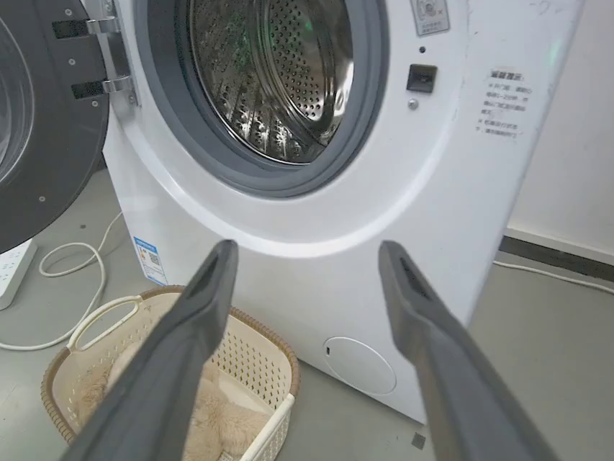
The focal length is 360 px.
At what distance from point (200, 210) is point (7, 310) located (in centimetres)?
53.8

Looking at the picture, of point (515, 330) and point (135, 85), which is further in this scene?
point (515, 330)

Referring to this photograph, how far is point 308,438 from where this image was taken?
1.681 feet

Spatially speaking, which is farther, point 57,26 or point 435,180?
point 57,26

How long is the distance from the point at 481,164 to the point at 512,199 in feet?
0.13

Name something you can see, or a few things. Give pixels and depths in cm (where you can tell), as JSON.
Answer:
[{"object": "washing machine door", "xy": [55, 155], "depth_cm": 45.5}, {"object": "steel drum", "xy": [271, 68]}]

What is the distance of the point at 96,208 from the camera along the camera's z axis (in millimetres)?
1050

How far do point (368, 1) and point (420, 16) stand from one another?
4.6 cm

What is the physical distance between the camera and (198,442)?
0.43m

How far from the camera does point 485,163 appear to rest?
287 mm

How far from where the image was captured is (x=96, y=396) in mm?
465

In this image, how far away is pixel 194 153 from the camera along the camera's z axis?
497 millimetres

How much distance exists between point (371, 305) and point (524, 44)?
0.30 metres

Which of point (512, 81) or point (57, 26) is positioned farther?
point (57, 26)

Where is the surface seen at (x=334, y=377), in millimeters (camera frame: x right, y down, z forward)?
(45, 245, 590)

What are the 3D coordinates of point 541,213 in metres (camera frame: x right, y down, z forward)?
(0.511, -0.037, 0.776)

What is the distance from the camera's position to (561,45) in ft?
0.75

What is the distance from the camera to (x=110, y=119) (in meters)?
0.53
